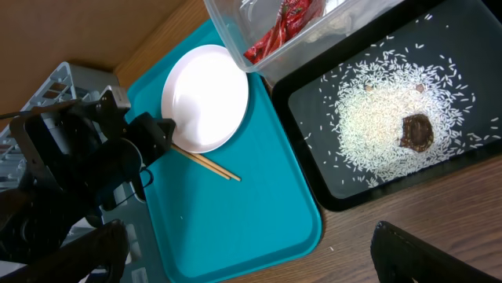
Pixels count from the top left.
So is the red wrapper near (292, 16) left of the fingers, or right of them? right
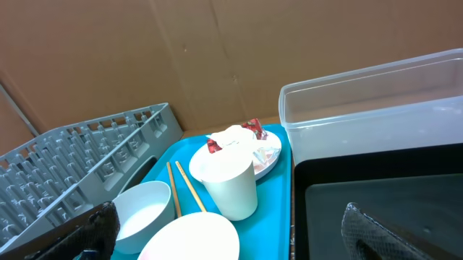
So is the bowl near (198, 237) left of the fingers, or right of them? left
